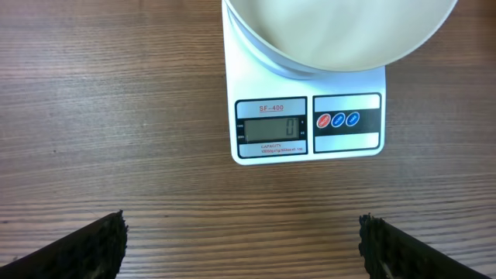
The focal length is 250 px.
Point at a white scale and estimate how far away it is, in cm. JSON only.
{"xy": [308, 119], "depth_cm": 23.9}
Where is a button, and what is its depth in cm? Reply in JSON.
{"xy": [353, 117], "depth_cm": 24.1}
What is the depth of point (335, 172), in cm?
26.3
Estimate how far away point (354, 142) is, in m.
0.24
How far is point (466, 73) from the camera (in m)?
0.27
